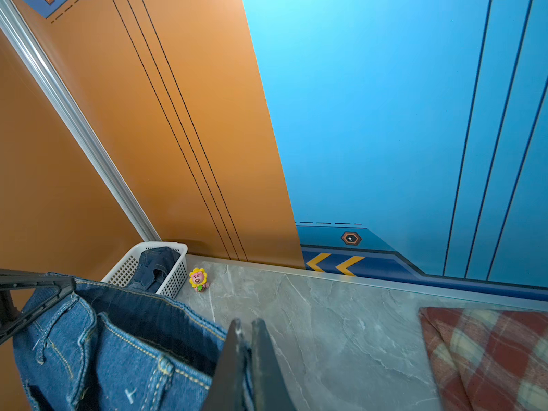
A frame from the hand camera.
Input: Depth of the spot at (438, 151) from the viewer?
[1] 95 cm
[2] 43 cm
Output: [2]
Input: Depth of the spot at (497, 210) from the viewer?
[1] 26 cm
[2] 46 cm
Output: [2]
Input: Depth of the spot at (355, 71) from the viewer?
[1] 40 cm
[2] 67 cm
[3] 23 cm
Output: [1]
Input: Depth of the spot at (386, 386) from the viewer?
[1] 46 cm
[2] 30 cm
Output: [1]
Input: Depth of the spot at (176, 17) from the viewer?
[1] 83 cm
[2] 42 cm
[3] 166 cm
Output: [2]
